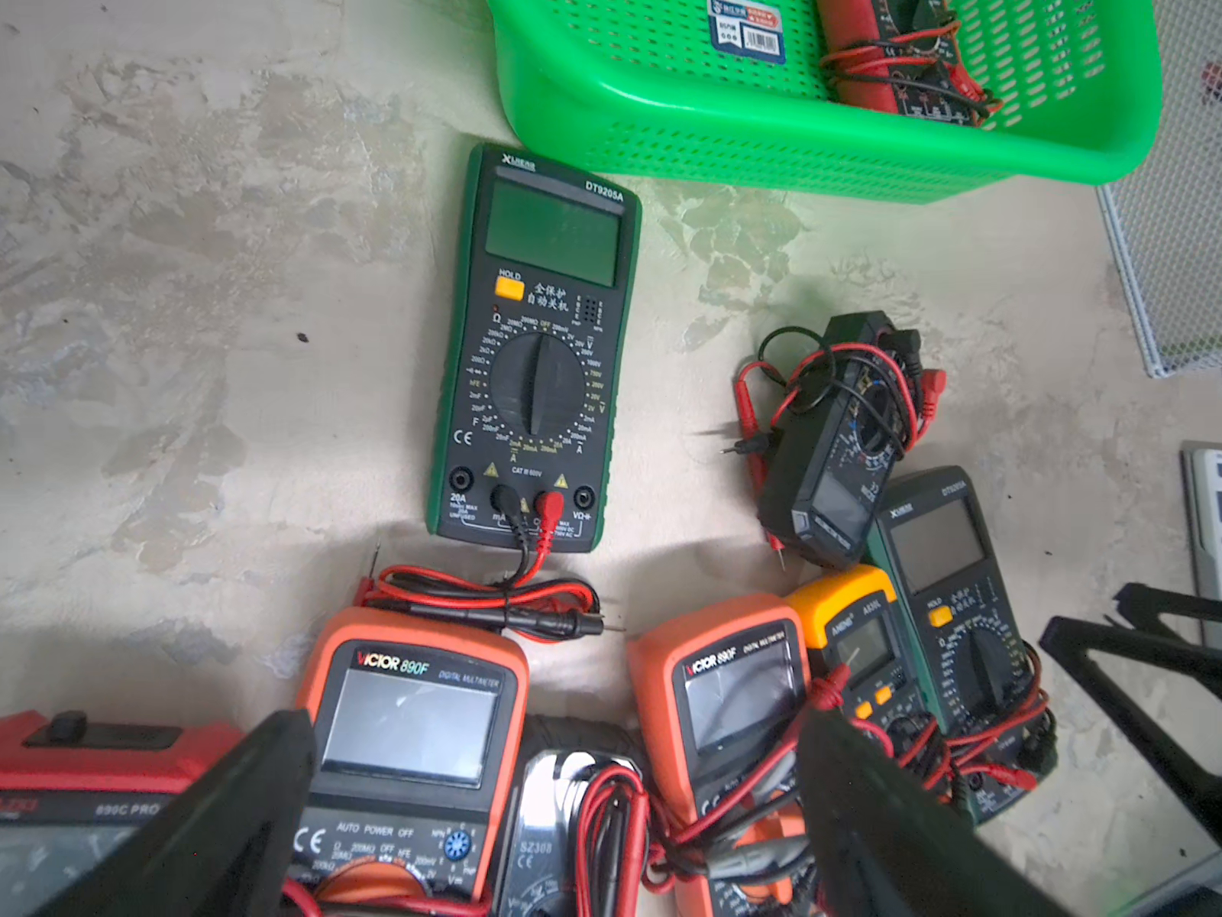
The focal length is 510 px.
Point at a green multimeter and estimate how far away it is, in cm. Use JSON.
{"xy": [548, 231], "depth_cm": 23.4}
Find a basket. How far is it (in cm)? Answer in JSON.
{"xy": [625, 97], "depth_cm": 17.0}
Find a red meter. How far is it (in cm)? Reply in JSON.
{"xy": [34, 794], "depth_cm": 14.3}
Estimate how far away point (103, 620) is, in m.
0.19
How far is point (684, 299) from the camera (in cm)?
27.9
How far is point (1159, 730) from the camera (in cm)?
20.9
